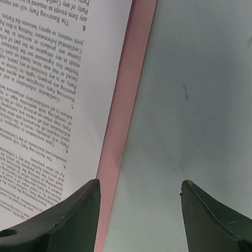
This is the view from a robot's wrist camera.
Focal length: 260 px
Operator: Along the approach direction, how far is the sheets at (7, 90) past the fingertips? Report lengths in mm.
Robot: About 88 millimeters.
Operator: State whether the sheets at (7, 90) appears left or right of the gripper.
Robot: Left.
